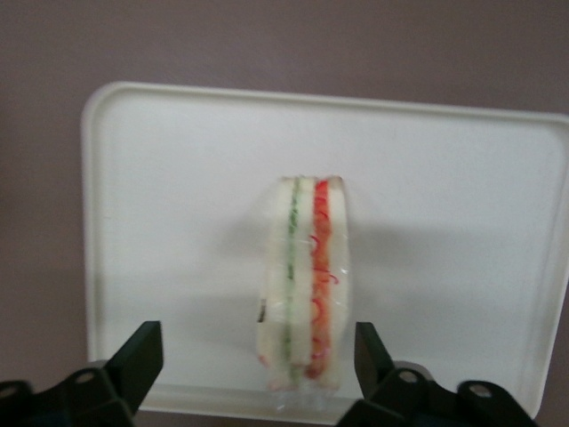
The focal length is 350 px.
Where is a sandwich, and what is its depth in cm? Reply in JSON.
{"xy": [307, 285], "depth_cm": 21.8}
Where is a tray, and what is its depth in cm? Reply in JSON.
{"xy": [179, 178], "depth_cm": 27.2}
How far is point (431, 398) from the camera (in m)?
0.100
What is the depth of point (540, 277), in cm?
28.6
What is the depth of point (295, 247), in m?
0.225
